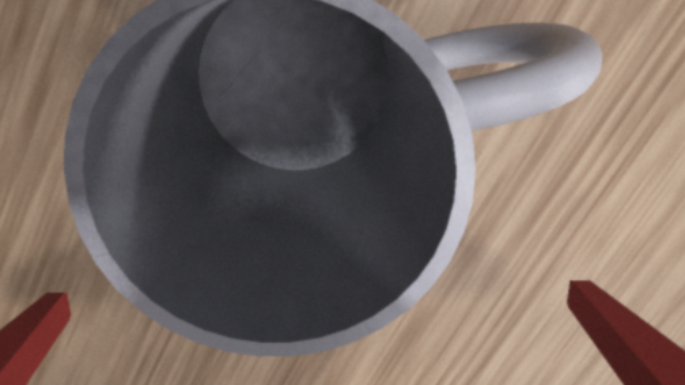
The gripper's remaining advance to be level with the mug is 7.7 cm.
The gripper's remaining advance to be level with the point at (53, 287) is 8.1 cm.
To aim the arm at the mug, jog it 0.9 cm to the left and 0.5 cm up.
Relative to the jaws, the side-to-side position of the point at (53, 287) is 9.6 cm to the left.
